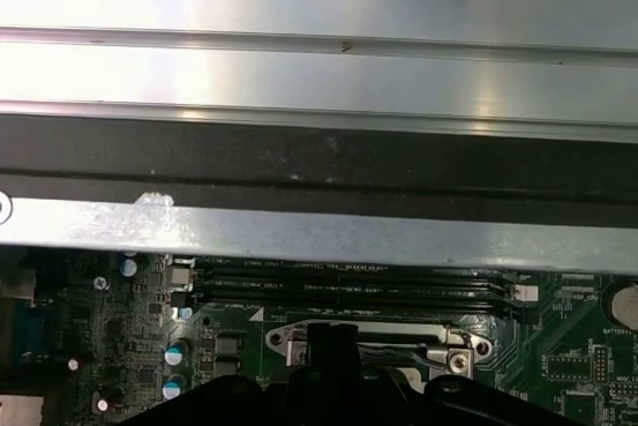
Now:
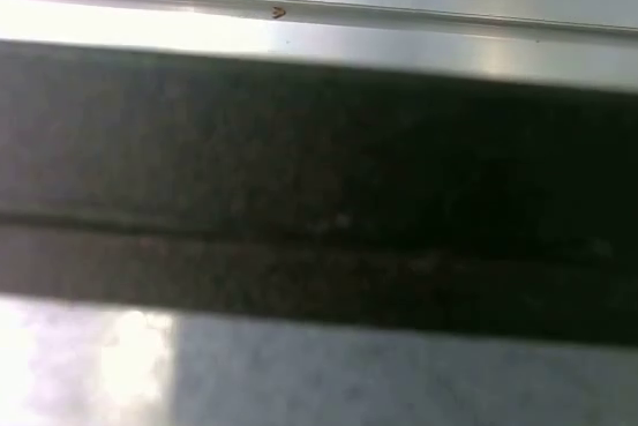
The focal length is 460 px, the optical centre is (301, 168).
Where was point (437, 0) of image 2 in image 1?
[478, 33]
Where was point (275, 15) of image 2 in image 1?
[343, 49]
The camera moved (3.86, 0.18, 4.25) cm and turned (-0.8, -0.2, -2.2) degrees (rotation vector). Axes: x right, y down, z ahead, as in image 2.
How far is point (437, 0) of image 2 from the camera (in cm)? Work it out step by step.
Same point in image 1: (478, 33)
Lens distortion: small
With the camera's turn undone = (478, 33) rotated by (0.8, 0.2, 2.2) degrees = (486, 33)
Shift in x = 486 - 437 = 49 px
Pixels from centre = 486 - 301 = 185 px
Depth = (focal length * move right - pixels from centre * move ahead) / shift = (460 * 3.86 - 185 * 4.25) / 49 = (1775.6 - 786.25) / 49 = 989.35 / 49 = 20.2 cm
